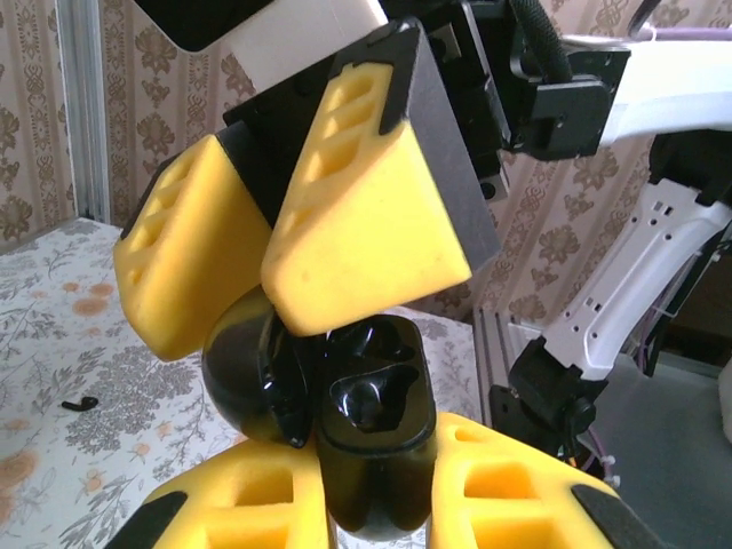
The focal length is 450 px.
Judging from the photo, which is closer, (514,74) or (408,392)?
(408,392)

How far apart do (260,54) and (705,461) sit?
0.736 m

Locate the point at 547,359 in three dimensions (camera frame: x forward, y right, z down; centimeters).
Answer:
(45.7, 18.2, 8.7)

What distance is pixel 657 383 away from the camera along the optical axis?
28.71 inches

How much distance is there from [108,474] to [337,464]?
0.431m

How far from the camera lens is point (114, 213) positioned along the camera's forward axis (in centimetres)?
83.7

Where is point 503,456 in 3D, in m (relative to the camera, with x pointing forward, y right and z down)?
(0.069, 0.021, 0.028)

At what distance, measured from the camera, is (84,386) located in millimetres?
474

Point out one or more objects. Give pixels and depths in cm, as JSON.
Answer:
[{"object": "open black charging case", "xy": [372, 423], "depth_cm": 7.8}]

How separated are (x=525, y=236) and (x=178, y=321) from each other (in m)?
0.710

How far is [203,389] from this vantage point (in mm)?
508

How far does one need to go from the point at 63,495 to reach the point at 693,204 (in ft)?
1.918

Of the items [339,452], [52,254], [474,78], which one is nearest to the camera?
[339,452]

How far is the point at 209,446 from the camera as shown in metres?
0.446

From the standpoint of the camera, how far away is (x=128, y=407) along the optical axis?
46.2cm

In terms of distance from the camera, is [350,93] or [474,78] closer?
[350,93]

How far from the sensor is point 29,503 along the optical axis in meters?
0.363

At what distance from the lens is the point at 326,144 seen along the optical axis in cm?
8.8
